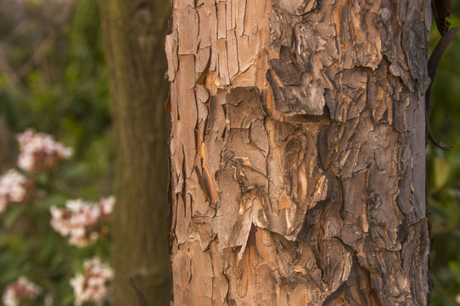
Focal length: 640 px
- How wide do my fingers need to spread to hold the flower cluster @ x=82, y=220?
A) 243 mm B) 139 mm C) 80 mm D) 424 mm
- C)
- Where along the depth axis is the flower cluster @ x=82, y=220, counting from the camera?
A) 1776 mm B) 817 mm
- B)
